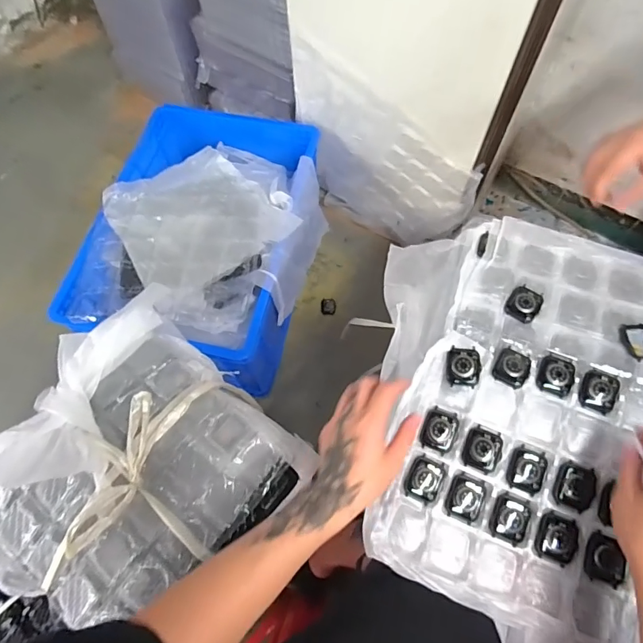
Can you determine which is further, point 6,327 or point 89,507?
point 6,327

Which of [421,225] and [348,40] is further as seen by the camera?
[421,225]

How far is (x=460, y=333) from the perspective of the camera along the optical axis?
1.737 ft

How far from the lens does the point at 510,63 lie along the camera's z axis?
697 millimetres

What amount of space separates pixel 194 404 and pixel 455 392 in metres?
0.354

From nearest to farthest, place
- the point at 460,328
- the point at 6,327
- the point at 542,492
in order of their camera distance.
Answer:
the point at 542,492
the point at 460,328
the point at 6,327

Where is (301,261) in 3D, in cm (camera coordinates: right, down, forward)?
(-4.4, -13.1, 96.4)

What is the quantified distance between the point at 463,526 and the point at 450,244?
374 mm

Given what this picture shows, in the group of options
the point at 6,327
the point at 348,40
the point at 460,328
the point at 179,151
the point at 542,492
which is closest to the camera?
the point at 542,492

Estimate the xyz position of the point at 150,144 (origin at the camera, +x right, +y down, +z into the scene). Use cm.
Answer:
(-39.4, -40.6, 102.6)

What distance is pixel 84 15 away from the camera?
5.185 feet

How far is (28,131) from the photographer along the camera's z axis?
1.288 m

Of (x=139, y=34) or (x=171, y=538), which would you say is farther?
(x=139, y=34)

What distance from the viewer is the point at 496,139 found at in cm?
87.8

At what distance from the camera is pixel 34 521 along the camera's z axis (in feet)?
1.799

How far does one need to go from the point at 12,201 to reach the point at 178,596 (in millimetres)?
1368

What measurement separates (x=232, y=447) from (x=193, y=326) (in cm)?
32.3

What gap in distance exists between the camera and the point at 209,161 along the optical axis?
3.186 feet

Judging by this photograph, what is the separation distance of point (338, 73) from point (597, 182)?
1.856ft

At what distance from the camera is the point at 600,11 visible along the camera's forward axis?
842mm

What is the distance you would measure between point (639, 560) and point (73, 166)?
4.962ft

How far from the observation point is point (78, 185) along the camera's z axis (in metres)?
1.307

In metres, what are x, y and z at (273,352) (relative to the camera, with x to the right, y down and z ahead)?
(-0.112, 0.074, 1.028)
